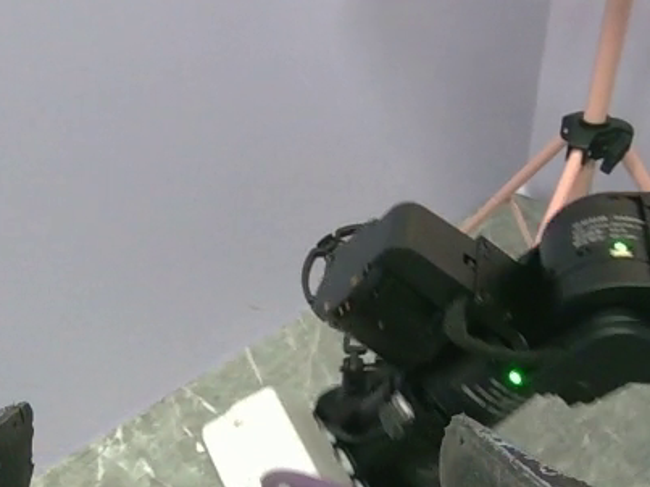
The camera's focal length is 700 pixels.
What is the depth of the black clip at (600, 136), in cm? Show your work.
True size ≈ 5.9 cm
Edges: (571, 113), (625, 155)
Apparent size = √((625 − 571)² + (155 − 113)²) = 68 px
Distance = focal length × true size ÷ apparent size = 700 × 5.9 ÷ 68 = 60.7 cm
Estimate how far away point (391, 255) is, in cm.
30.6
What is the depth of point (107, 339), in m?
0.734
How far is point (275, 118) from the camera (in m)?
0.722
